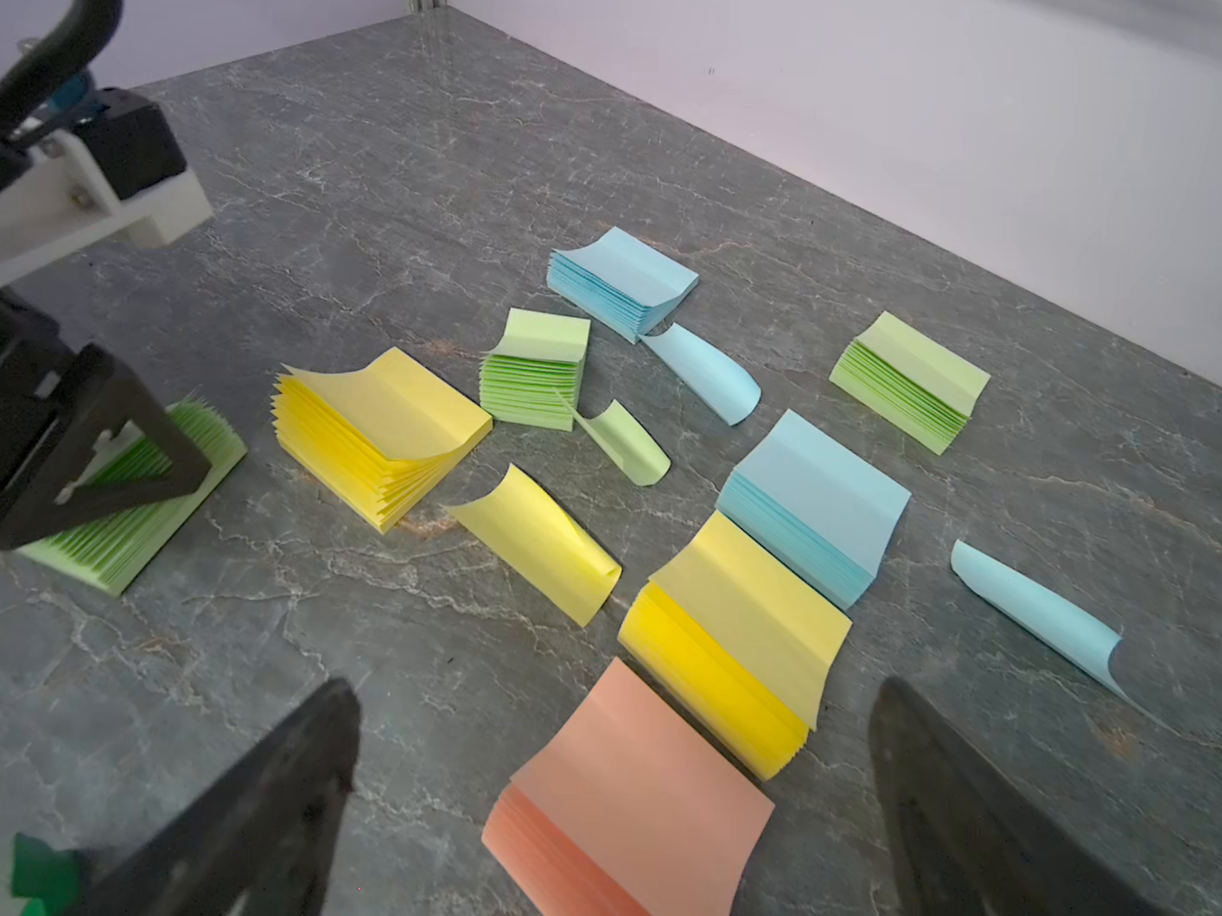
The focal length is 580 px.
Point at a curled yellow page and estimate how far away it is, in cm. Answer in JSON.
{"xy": [514, 518], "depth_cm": 28.9}
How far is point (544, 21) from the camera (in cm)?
66.1
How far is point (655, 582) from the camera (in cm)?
23.8
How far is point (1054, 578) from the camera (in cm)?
30.4
